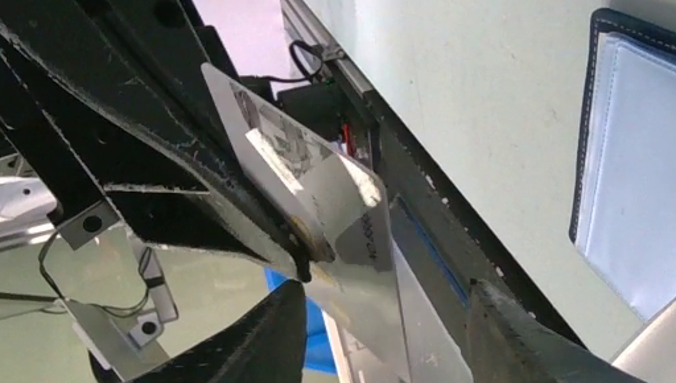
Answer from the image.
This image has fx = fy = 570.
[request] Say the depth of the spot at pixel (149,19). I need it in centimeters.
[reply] About 16.1 cm.
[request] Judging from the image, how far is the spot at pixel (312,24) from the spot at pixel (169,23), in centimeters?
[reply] About 52.9 cm.
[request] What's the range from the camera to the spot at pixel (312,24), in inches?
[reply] About 26.6 in.
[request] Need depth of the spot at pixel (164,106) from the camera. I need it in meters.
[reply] About 0.155 m.
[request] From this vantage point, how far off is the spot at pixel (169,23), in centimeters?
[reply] About 16.7 cm.
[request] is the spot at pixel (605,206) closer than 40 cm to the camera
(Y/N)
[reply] Y.
